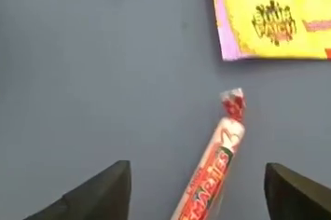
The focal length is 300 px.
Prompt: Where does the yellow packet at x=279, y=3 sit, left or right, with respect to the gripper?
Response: Should be right.

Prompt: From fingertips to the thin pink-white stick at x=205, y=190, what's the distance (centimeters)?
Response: Around 1.5 centimeters to the thin pink-white stick at x=205, y=190.

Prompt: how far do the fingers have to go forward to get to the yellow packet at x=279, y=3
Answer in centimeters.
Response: 7.3 centimeters.

